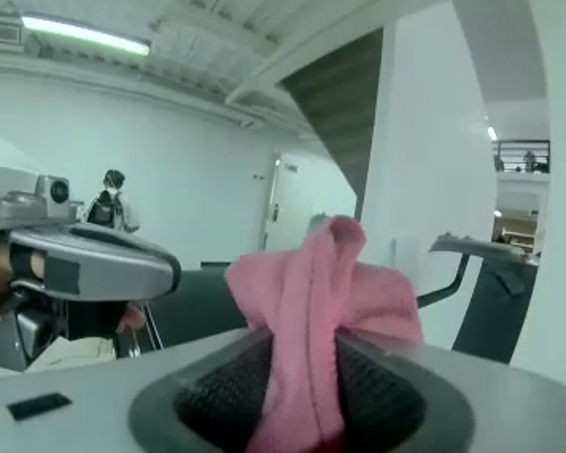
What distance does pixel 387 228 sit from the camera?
54.01 inches

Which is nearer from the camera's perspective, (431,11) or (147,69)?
(431,11)

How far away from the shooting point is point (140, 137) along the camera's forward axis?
9.715 feet

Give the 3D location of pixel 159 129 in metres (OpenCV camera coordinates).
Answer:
(-1.765, -1.354, 3.077)

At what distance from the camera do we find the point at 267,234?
428.2 centimetres

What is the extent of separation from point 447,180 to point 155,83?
3620 millimetres

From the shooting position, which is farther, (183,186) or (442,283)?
(183,186)

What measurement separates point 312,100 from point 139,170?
247.3 centimetres

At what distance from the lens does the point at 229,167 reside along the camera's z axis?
147.06 inches

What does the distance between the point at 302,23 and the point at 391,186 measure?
5.140 feet

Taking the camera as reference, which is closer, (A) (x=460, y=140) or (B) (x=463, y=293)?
(B) (x=463, y=293)

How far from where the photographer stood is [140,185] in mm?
3065

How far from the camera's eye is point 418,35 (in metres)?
1.341

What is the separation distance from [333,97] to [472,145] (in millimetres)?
1817

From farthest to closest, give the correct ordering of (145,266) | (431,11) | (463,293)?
(431,11)
(463,293)
(145,266)

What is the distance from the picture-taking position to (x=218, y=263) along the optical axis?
3.864 m

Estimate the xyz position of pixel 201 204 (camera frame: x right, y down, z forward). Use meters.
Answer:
(-1.253, -0.333, 3.577)

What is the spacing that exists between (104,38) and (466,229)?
4.237 metres

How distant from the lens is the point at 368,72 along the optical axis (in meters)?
1.846

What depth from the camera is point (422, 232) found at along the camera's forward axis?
1663 millimetres

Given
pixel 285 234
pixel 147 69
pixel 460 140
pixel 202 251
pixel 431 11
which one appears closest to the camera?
pixel 431 11

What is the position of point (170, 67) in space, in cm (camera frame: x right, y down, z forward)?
(-149.7, -205.1, 263.6)

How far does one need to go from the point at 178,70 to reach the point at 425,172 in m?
3.161
